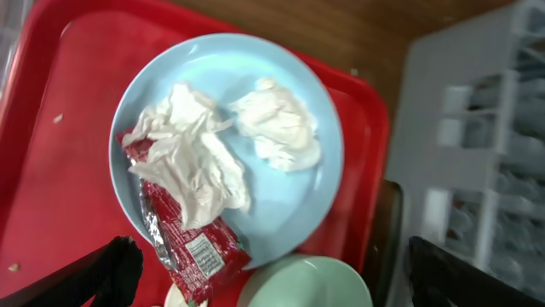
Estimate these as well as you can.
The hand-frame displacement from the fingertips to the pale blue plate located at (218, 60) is 0.045 metres to the left, 0.041 metres up and 0.168 metres forward.
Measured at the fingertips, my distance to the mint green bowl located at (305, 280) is 0.184 metres.
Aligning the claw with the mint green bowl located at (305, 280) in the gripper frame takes 0.031 metres to the right and 0.146 metres down.
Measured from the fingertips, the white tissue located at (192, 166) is 0.113 metres away.
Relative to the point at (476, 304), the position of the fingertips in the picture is higher.
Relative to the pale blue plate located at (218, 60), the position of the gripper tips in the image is lower.
